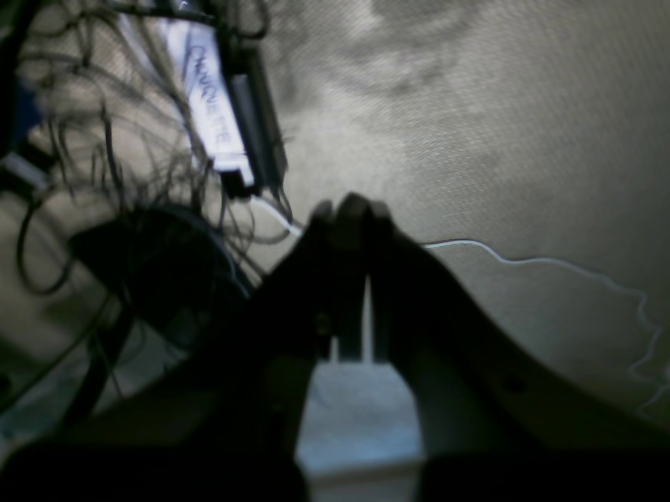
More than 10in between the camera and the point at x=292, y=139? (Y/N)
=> Y
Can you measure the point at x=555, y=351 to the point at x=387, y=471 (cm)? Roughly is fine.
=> I'd say 98cm.
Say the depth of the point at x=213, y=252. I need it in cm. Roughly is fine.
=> It's about 79cm away.
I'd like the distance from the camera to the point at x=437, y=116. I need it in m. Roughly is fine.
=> That's 0.67m.
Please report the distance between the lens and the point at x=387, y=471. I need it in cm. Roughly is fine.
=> 170cm.
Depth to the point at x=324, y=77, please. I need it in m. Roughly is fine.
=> Looks like 0.63m.
